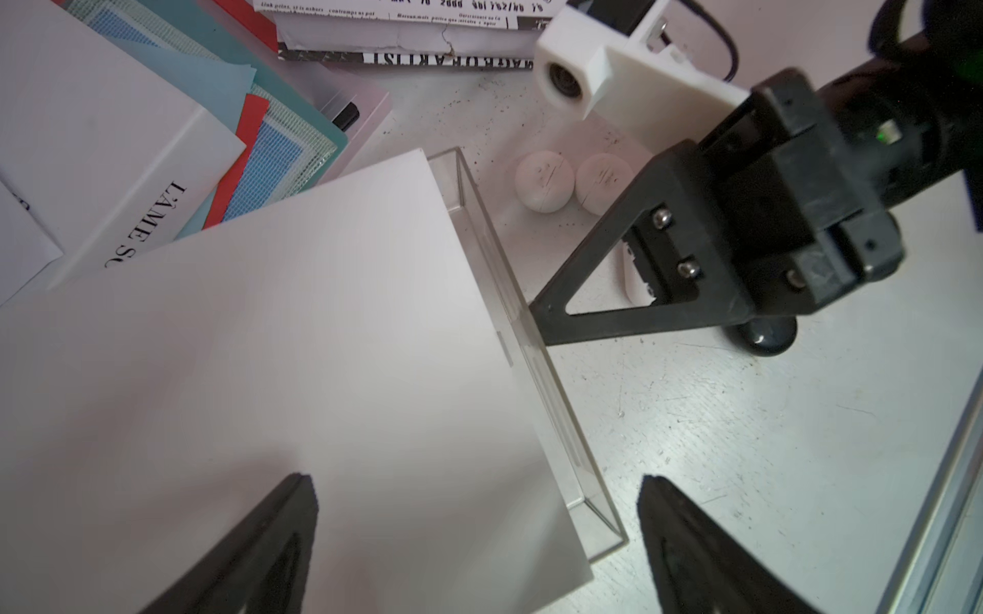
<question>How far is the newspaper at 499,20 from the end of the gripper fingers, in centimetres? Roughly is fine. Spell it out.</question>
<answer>thirty-one centimetres</answer>
